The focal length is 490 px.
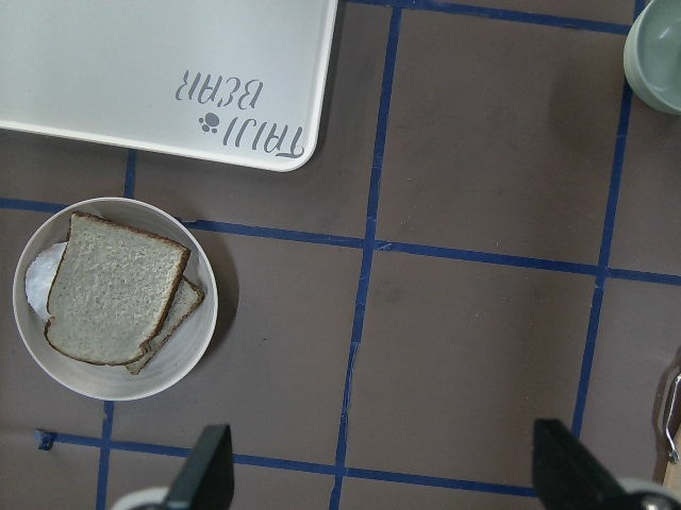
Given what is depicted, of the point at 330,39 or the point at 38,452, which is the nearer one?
the point at 330,39

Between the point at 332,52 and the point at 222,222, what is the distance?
0.20 metres

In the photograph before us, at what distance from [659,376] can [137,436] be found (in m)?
0.54

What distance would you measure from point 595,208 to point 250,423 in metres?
0.41

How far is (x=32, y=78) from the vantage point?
48.6cm

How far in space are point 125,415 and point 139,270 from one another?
164mm

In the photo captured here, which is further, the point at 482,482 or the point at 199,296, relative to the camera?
the point at 482,482

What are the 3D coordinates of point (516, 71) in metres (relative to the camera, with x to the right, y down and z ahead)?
(0.171, -0.180, 0.485)

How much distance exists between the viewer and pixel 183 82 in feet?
1.59

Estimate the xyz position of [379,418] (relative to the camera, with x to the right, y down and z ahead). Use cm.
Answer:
(3.8, 16.9, 51.1)

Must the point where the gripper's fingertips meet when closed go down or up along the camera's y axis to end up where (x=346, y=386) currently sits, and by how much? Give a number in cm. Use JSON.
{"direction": "down", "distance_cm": 7.7}

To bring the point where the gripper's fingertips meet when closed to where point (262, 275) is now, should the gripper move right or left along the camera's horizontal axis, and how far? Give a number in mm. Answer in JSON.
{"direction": "left", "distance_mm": 93}

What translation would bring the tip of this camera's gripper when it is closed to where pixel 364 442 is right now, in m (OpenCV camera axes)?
(0.011, 0.137, 0.353)

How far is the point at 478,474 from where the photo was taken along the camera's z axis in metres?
0.52

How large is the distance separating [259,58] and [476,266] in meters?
0.30

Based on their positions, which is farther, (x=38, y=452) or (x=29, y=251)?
(x=38, y=452)

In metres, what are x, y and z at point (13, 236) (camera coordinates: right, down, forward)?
(-0.335, -0.019, 0.502)

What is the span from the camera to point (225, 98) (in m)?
0.49

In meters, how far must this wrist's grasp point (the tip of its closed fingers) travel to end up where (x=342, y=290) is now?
0.34

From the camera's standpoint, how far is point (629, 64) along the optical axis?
1.506 feet

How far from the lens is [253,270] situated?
50.1 centimetres

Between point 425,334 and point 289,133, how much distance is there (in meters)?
0.24

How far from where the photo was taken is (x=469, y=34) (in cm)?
48.3

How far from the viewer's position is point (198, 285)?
493mm

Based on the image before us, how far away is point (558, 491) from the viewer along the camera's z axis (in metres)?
0.13
